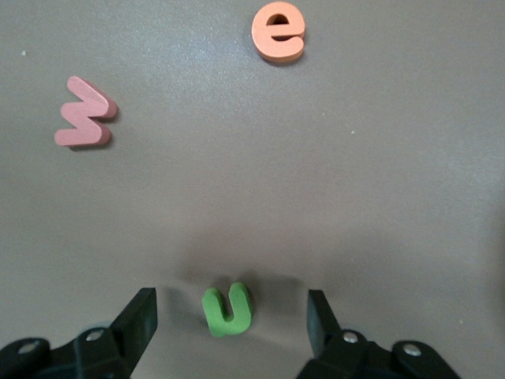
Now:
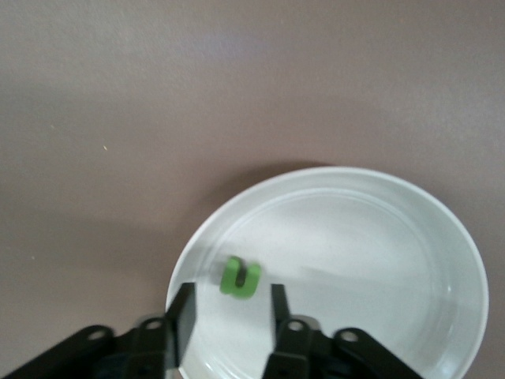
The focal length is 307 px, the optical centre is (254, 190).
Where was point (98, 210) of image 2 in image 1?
[467, 77]
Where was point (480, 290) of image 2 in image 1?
out of view
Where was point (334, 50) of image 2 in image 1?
out of view
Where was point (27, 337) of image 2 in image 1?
[301, 251]
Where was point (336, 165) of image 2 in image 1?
out of view
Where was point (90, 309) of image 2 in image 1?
[406, 223]
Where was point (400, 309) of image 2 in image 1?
out of view
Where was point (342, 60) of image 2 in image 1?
out of view
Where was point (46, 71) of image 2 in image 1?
out of view
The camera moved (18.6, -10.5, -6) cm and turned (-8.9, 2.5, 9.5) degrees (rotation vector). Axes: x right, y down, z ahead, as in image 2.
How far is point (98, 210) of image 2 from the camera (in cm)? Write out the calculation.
In image 1: (467, 77)
Lens distortion: small
With the camera's turn undone = (467, 77) rotated by (8.9, -2.5, -9.5) degrees = (438, -12)
Disparity in x = 438 − 98 = 340 px
Pixels from centre = 438 − 254 = 184 px
Depth = (focal length × move right − pixels from centre × move ahead) ÷ disparity = (307 × 18.6 − 184 × (-6)) ÷ 340 = (5710.2 − (-1104)) ÷ 340 = 6814.2 ÷ 340 = 20.0 cm
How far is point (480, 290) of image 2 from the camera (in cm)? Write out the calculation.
In image 1: out of view, so can't triangulate
Depth ≈ 18.3 cm
